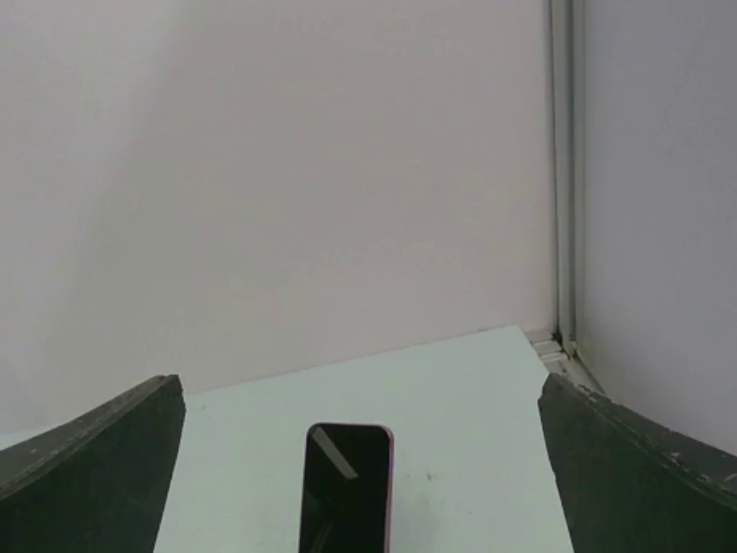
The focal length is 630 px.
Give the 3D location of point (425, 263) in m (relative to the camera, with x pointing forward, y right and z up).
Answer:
(0.776, 0.070, 0.015)

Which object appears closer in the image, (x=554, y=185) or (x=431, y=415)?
(x=431, y=415)

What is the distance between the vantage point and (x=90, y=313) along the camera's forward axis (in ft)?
2.46

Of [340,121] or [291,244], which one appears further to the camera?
[291,244]

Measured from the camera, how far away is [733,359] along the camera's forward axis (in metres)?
0.49

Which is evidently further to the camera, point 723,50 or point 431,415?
point 431,415

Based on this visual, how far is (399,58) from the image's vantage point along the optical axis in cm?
66.2

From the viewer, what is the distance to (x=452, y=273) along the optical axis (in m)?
0.79

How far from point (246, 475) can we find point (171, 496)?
3.24 inches

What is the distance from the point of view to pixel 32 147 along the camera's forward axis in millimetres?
658

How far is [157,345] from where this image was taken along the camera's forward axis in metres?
0.78

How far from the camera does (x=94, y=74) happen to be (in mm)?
634

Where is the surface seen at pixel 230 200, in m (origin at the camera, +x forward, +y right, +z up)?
(0.710, -0.156, 0.085)

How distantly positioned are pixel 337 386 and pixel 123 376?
0.918 ft

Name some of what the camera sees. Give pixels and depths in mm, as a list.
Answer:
- phone (346,526): 448 mm

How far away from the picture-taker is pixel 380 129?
694 millimetres

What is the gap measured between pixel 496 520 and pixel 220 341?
0.41 metres

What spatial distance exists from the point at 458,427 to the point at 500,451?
0.189 feet
